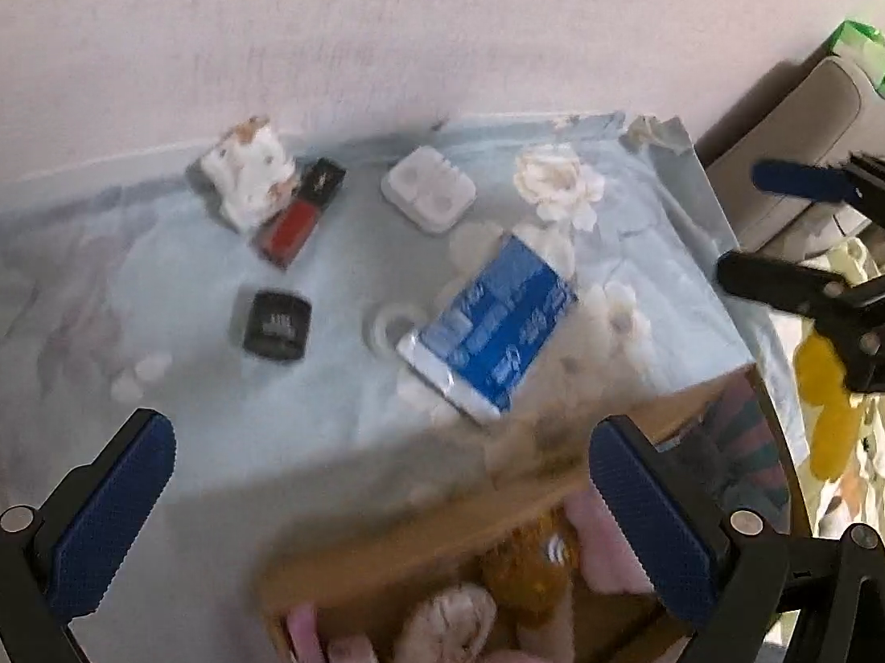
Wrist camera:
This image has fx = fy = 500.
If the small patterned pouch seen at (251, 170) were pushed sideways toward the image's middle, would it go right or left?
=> right
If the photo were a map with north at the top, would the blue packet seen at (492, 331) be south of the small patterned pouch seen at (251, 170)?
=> yes
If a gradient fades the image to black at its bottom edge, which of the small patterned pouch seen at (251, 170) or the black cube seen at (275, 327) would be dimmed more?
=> the black cube
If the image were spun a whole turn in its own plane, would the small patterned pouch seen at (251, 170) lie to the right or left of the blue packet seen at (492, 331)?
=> left
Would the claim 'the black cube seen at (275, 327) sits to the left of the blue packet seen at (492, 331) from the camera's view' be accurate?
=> yes
